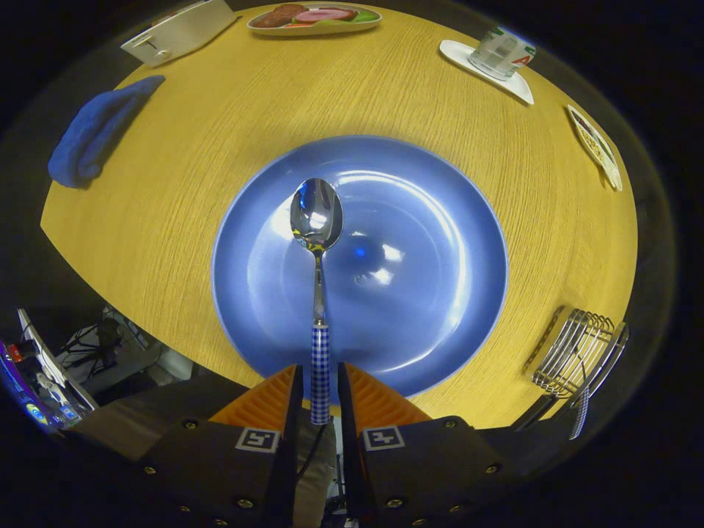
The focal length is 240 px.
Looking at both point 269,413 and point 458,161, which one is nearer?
point 269,413

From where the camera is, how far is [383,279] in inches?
6.89

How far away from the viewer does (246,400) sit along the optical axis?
0.289 feet

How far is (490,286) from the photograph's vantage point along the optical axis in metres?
0.160

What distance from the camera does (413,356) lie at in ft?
0.567

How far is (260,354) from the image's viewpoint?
0.500 feet

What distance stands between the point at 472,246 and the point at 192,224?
0.756 ft

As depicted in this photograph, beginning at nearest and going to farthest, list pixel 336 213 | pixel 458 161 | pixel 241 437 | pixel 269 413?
pixel 241 437 < pixel 269 413 < pixel 336 213 < pixel 458 161

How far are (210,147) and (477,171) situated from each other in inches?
9.51

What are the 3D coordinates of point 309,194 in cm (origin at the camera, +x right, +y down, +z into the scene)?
(-2.7, -5.2, 15.0)

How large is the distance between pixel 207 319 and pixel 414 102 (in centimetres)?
30.0

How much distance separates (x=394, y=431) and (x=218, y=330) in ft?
0.566

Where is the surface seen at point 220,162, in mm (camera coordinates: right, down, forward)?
(-112, -105, 170)

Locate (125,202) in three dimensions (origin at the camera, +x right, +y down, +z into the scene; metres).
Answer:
(-0.245, -0.085, 0.166)

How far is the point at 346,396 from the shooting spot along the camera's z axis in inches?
4.06

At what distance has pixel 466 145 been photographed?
0.178 metres

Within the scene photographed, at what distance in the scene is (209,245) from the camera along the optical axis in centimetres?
17.3

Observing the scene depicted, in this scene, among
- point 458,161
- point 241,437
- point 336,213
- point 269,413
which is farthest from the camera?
point 458,161

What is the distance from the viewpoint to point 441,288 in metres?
0.176

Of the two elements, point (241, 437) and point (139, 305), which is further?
point (139, 305)

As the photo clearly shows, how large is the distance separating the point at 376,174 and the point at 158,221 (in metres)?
0.201

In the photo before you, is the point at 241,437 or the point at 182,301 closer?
the point at 241,437
